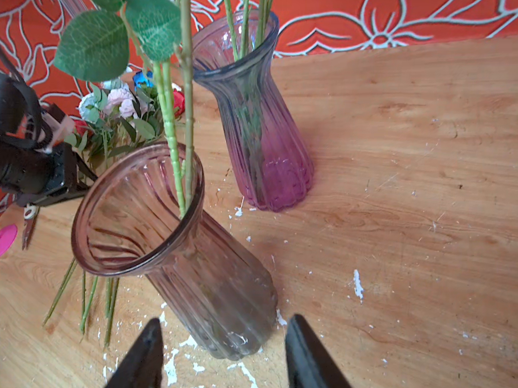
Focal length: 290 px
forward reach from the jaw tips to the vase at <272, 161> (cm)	25.3
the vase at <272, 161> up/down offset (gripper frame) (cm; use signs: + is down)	+6.2
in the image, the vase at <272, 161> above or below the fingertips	above
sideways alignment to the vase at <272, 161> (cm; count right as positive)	+5.1
